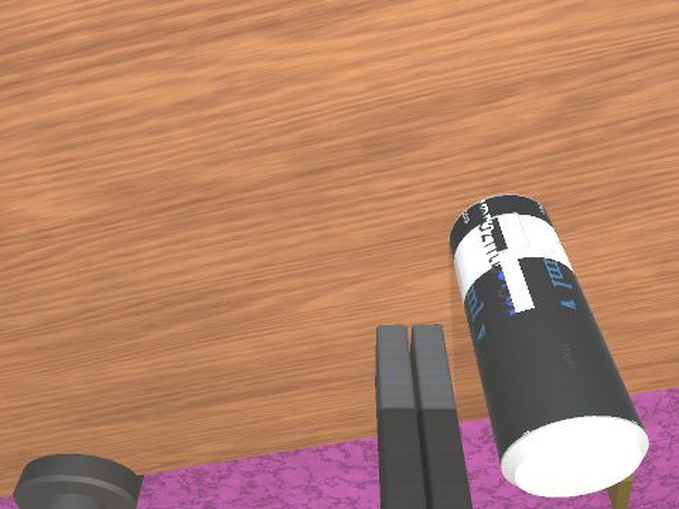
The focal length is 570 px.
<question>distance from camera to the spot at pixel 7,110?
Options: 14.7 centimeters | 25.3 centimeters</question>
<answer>25.3 centimeters</answer>
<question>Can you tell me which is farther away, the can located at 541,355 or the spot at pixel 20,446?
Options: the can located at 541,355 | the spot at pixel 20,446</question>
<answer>the spot at pixel 20,446</answer>
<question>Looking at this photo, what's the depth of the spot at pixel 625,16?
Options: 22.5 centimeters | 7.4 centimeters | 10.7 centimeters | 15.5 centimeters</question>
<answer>22.5 centimeters</answer>
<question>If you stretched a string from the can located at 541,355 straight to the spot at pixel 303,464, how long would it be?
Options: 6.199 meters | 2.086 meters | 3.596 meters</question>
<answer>2.086 meters</answer>
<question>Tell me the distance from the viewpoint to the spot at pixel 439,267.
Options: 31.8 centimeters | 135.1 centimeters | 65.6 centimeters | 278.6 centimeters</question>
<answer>31.8 centimeters</answer>
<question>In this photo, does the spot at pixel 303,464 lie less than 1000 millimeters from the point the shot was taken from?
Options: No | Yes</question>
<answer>No</answer>
